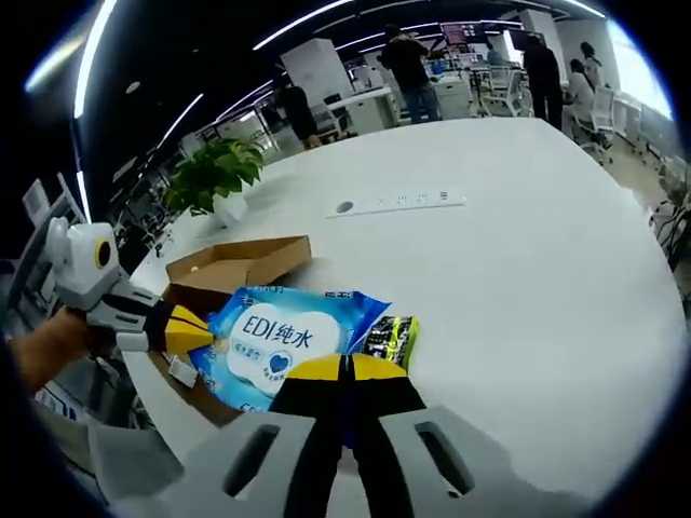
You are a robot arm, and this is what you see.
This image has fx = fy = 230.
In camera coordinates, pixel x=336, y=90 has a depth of 433.7 cm.
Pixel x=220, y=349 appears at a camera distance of 16.8 cm.
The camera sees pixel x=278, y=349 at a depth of 15.3 cm.
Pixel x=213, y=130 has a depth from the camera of 485.8 cm.
